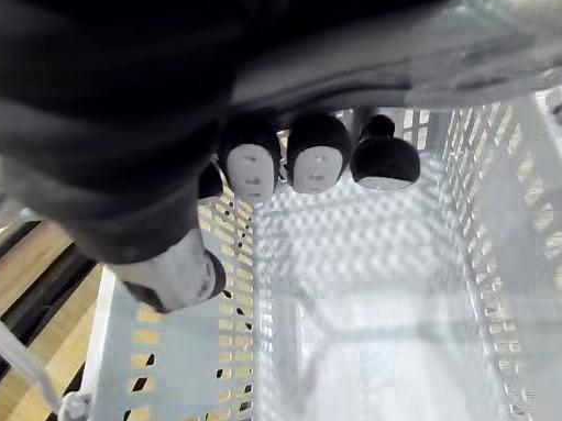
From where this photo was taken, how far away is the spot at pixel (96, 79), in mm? 48 millimetres
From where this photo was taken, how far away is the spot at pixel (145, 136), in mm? 57 millimetres
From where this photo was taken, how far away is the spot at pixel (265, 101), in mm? 84 millimetres
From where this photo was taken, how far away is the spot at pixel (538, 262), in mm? 179 millimetres
